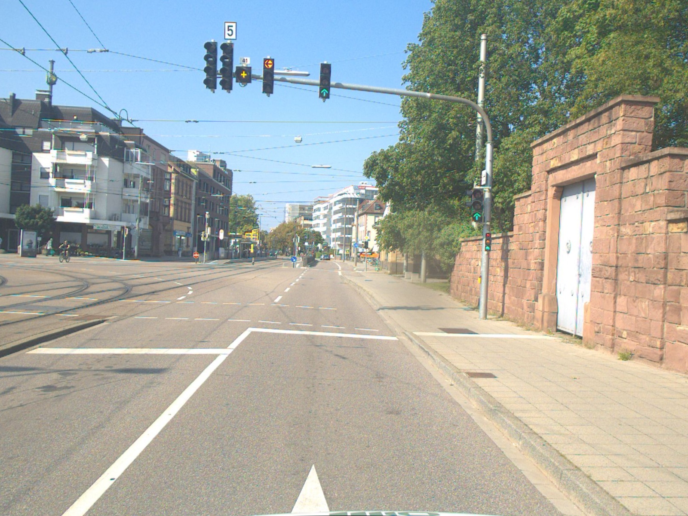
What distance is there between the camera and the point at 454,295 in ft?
82.5

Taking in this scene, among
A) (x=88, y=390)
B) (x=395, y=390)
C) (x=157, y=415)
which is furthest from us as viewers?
(x=395, y=390)

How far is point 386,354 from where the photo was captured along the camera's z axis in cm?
1098

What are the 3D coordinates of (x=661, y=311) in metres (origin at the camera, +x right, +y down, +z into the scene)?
(4.34, 0.69, 9.46)

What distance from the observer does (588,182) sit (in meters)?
13.1

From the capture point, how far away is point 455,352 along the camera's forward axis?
10.5m

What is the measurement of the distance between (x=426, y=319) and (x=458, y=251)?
7.55 meters

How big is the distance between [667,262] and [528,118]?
2082 centimetres

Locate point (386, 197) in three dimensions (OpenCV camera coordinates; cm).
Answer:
(196, -267, 3217)

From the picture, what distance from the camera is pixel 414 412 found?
22.6ft

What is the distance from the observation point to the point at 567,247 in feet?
45.8

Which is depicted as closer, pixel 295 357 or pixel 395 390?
pixel 395 390

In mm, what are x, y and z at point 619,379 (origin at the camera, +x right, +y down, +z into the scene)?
(3263, 1367, 8203)

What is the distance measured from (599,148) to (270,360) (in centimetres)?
653

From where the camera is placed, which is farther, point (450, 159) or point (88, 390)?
point (450, 159)

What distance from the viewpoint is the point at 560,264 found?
14.5m

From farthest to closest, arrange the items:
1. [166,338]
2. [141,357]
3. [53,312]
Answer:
[53,312], [166,338], [141,357]

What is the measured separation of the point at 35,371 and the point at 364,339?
6024 millimetres

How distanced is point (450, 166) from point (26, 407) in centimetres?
2576

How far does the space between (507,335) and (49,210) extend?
63886 mm

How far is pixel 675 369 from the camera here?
9082 mm

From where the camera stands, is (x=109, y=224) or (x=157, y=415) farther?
(x=109, y=224)

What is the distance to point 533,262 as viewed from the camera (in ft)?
50.6
